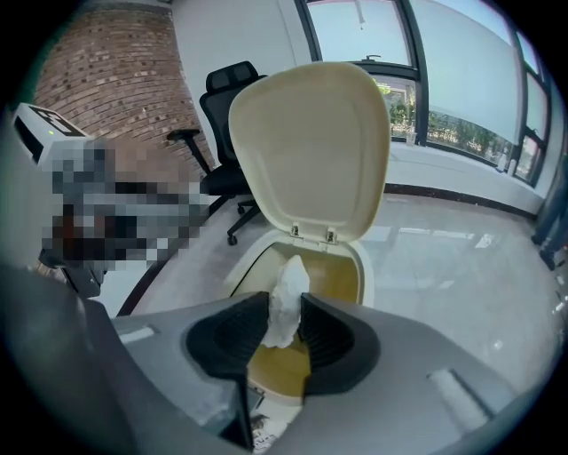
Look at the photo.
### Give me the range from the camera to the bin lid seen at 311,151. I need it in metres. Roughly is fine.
The depth is 0.14 metres.

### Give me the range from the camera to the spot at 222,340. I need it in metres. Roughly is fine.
The depth is 0.06 metres.

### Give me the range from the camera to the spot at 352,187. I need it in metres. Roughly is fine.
The depth is 0.15 metres.

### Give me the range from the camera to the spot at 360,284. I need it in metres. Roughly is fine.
The depth is 0.16 metres.

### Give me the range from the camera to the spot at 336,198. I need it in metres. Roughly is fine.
The depth is 0.17 metres.

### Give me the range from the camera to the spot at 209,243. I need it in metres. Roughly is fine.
The depth is 0.92 metres.

